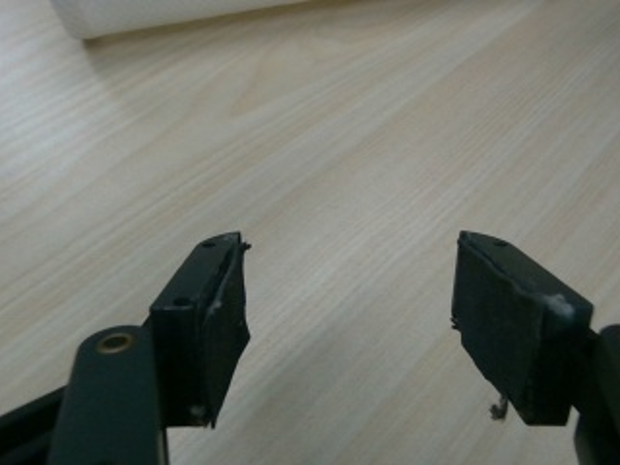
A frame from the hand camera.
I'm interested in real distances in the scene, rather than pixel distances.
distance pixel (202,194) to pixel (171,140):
3.4 centimetres
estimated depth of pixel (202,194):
17.3 centimetres
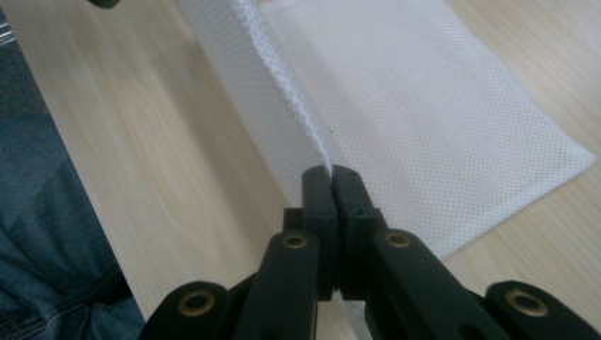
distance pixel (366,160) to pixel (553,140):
17.3 centimetres
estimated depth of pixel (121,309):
29.9 centimetres
